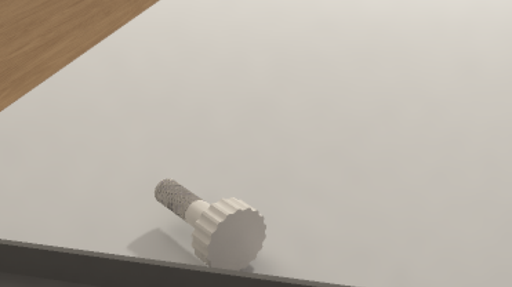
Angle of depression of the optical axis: 26 deg
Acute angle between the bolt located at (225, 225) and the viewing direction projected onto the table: 36 deg
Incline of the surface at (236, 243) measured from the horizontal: 90 deg
